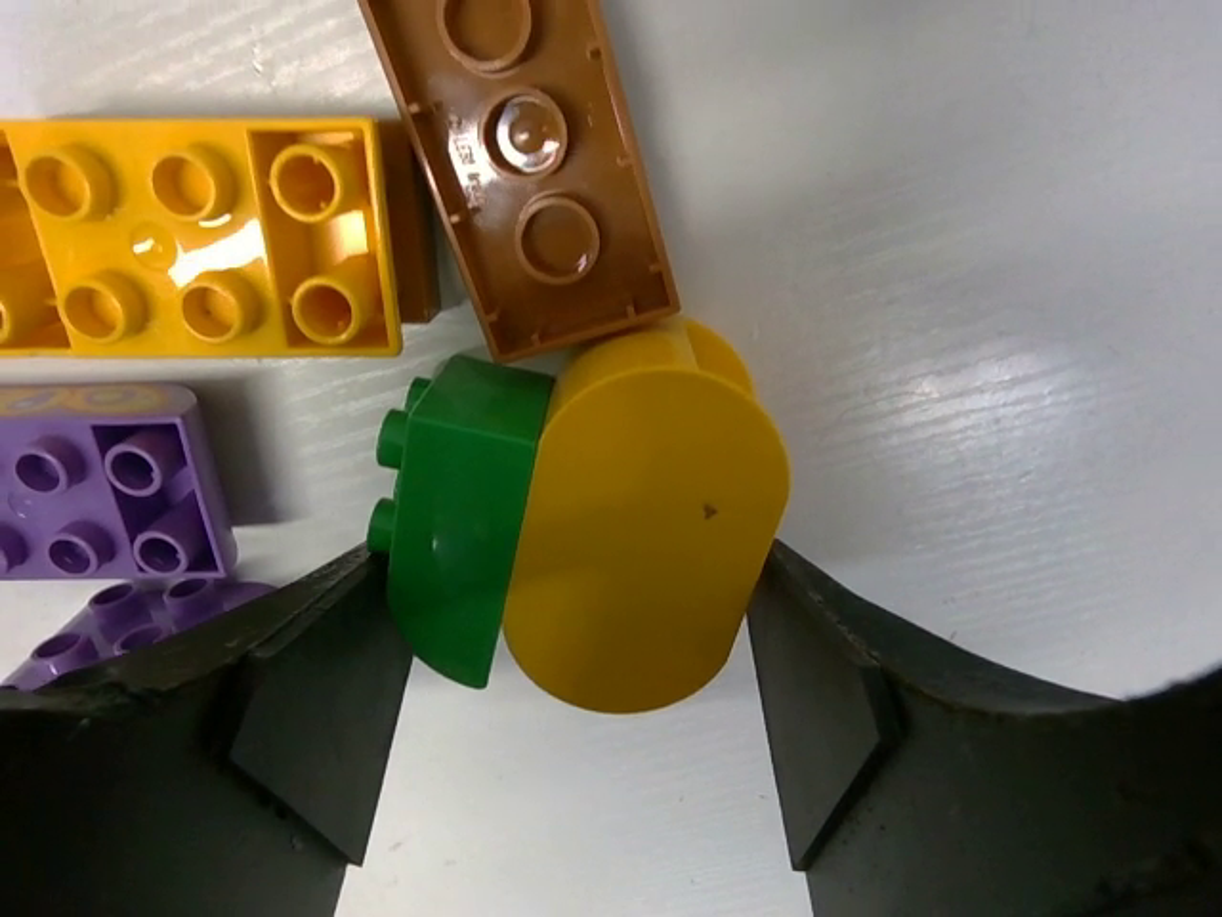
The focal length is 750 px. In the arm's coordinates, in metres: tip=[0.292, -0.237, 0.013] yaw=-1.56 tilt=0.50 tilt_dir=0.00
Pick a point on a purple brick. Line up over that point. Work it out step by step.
Purple brick: at (107, 476)
Where the gripper would land: (580, 549)
Gap right in the picture ~ -0.079 m
Gap up in the picture ~ 0.023 m
Picture right, in the arm's axes = (cos(yaw), sin(yaw)) = (cos(-1.56), sin(-1.56)) = (0.011, -1.000)
Picture up, in the arm's axes = (-sin(yaw), cos(yaw)) = (1.000, 0.011)
Move = gap right * picture right + gap up * picture up = -0.079 * (0.011, -1.000) + 0.023 * (1.000, 0.011) = (0.022, 0.079) m
Target = tip + move = (0.292, -0.237) + (0.022, 0.079) = (0.314, -0.158) m
Length of the move = sqrt(0.022**2 + 0.079**2) = 0.082 m
Lined up before the move (within 0.02 m)? 0.082 >= 0.02, so no
